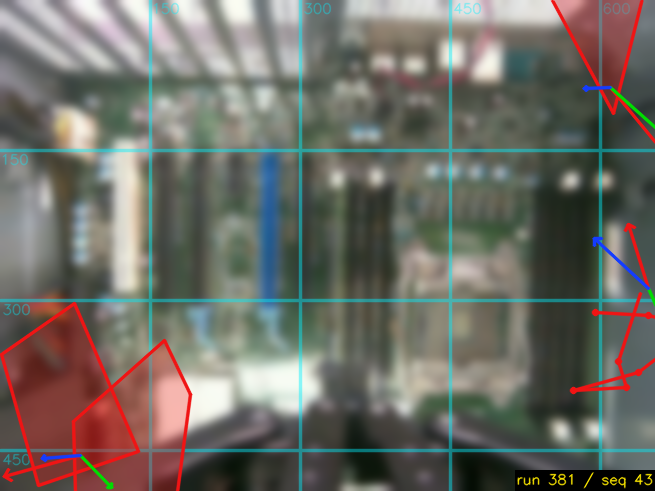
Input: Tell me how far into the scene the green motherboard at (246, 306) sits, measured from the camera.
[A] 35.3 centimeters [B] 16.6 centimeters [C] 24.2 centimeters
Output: C
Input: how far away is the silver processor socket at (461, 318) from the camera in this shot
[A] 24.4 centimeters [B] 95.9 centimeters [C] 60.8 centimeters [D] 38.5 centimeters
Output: A
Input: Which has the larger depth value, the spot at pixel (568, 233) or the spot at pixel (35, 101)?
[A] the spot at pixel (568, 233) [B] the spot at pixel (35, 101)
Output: A
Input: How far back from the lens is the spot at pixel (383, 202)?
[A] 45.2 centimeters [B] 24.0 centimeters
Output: B
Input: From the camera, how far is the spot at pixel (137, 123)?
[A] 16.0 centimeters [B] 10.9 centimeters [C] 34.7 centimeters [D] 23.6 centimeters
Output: D
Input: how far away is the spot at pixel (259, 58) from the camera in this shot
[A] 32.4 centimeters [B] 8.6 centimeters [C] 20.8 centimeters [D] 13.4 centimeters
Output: C
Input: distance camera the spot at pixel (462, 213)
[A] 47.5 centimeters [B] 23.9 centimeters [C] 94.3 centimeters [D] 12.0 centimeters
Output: B
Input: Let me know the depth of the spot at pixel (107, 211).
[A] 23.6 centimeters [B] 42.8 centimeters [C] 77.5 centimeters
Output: A
